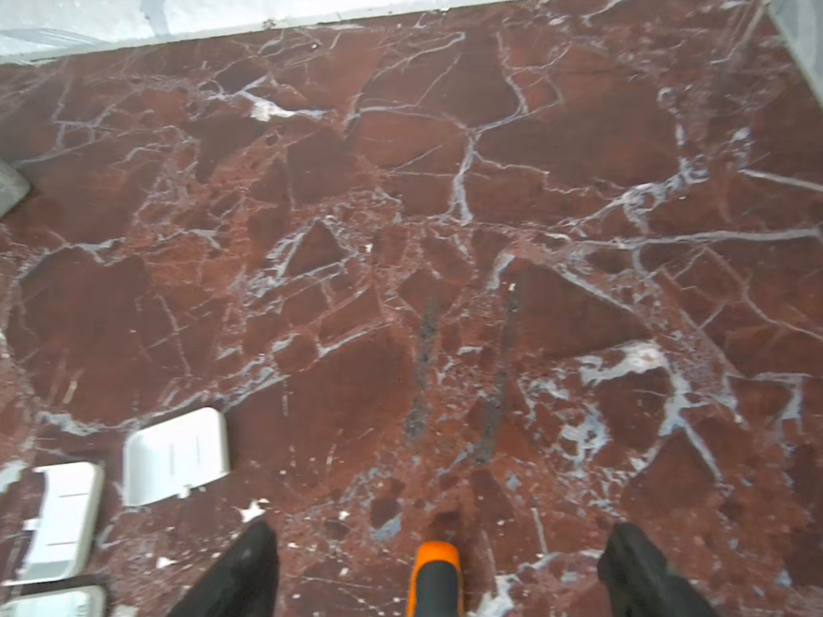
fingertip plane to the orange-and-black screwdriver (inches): 2.5
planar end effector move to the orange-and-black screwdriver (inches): right 0.1, down 4.9
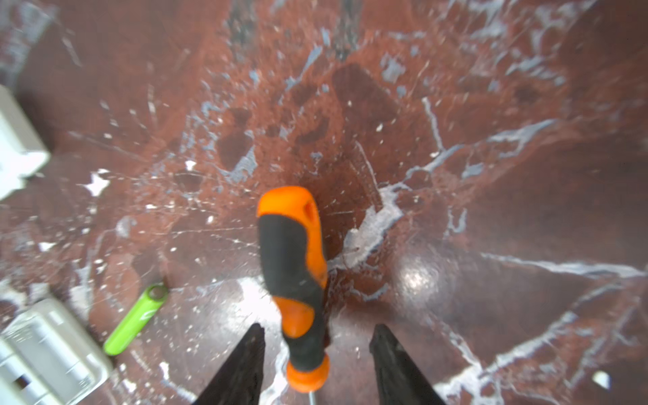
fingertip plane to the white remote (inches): 0.6
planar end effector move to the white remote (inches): left 5.6, down 1.2
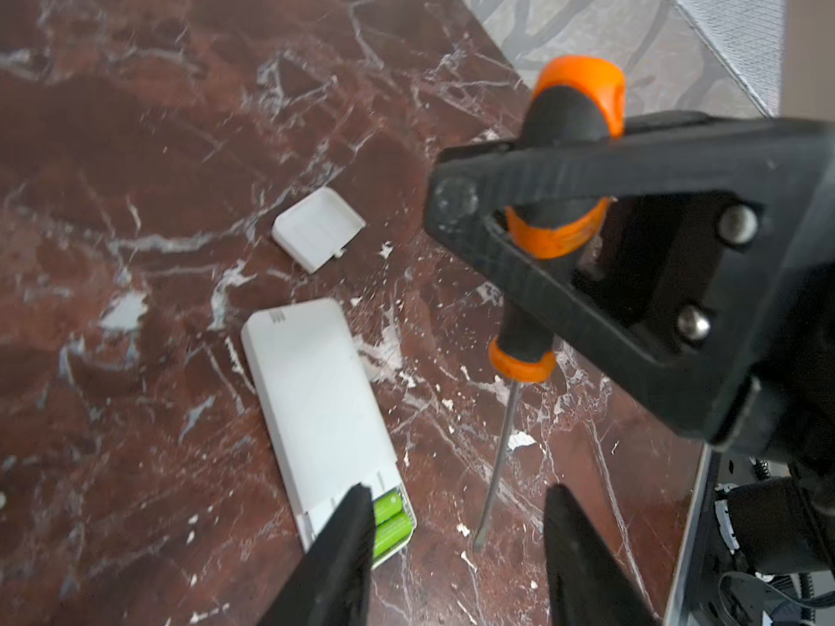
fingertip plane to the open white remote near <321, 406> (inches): 4.3
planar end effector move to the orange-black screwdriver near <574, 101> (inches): right 1.0, up 2.9
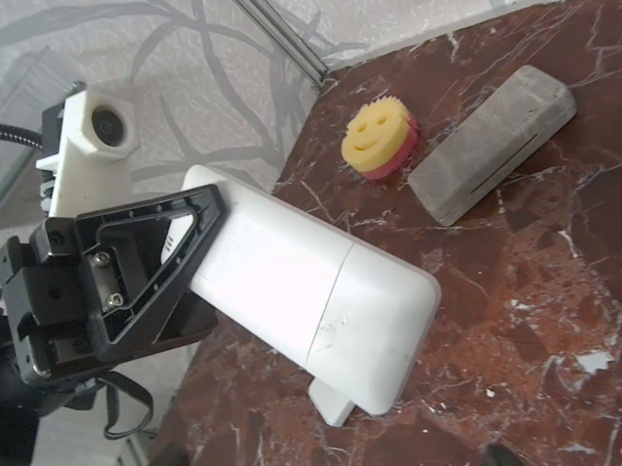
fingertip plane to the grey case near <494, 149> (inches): 12.3
